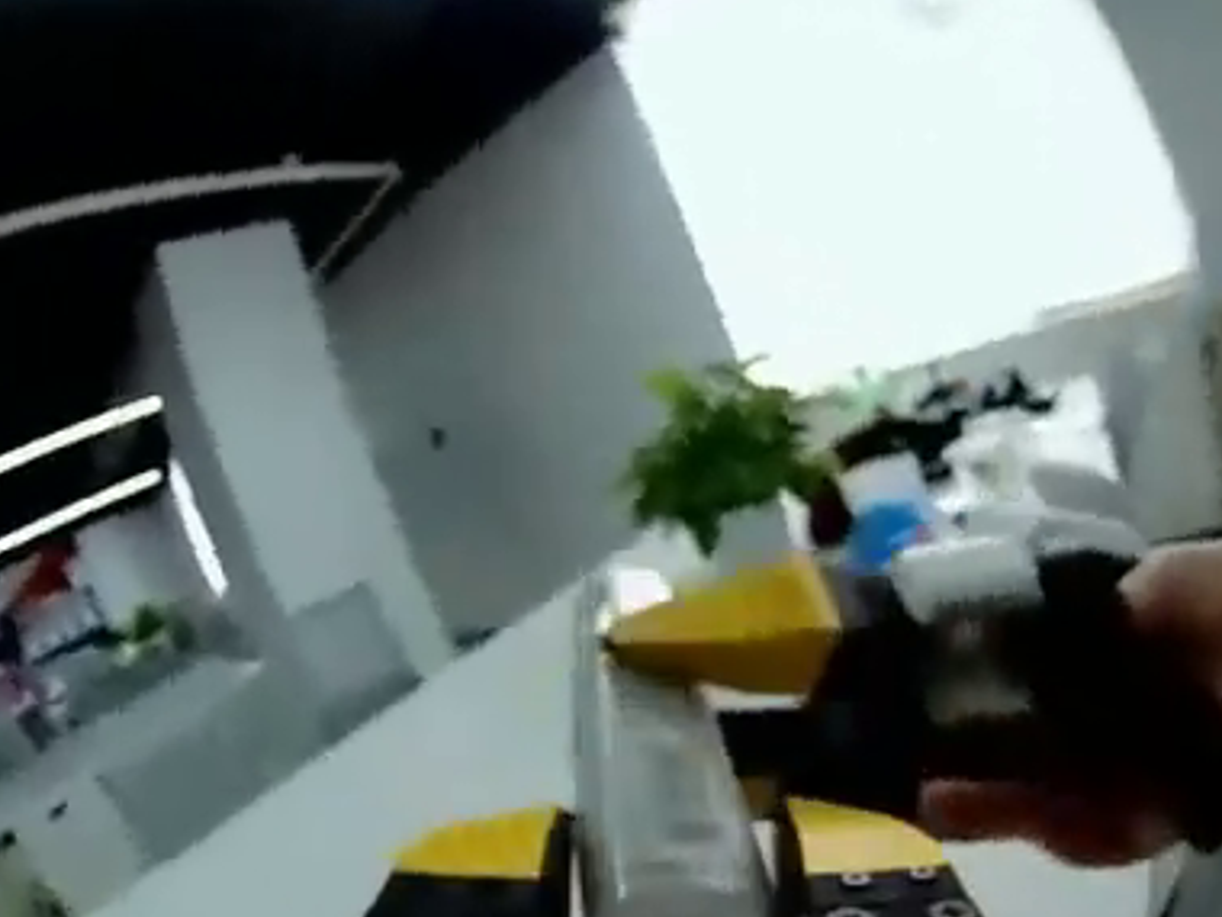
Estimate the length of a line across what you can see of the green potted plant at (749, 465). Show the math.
Actual size ≈ 27.7 cm
Edge pixels: (652, 441), (818, 482)
Size in pixels = √((818 - 652)² + (482 - 441)²) = 171 px
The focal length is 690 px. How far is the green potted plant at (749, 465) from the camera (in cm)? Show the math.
Distance from the camera = focal length × actual size / size in pixels = 690 × 27.7 / 171 = 111.8 cm
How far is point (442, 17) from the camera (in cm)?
225.2
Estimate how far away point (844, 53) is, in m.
1.851
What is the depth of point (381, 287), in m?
3.169
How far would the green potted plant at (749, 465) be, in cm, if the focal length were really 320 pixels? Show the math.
Distance from the camera = focal length × actual size / size in pixels = 320 × 27.7 / 171 = 51.8 cm
